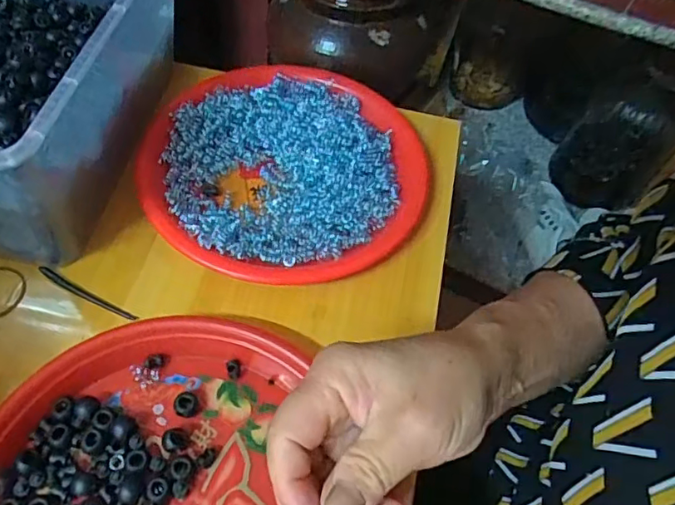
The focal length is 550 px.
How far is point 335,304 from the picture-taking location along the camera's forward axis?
1.325ft

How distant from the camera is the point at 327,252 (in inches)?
16.29

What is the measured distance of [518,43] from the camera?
1.193 meters

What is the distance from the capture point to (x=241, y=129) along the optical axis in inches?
18.15

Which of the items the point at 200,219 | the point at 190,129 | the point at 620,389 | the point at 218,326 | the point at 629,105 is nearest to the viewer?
the point at 620,389

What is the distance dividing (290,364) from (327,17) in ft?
2.447

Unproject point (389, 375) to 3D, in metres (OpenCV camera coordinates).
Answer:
(0.021, 0.052, 0.239)

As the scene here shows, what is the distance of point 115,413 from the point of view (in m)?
0.332

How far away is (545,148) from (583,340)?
38.64 inches

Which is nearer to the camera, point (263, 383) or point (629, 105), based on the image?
point (263, 383)

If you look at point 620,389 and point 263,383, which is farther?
point 263,383

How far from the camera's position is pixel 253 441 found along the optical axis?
341mm

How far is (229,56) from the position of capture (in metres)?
1.203

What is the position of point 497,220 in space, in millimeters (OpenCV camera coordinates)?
(281, -58, 1018)

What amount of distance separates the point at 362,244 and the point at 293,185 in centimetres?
7.6

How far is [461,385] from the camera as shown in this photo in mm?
238

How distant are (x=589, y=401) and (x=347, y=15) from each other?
2.675 feet

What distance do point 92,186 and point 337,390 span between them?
9.73 inches

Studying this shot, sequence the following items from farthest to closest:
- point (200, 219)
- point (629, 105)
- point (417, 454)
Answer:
point (629, 105), point (200, 219), point (417, 454)

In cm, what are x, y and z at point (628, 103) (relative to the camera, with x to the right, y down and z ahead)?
(47.8, -24.9, 96.7)

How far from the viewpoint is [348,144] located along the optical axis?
452mm

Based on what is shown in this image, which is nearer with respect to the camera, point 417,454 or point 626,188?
point 417,454

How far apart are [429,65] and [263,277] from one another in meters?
1.018
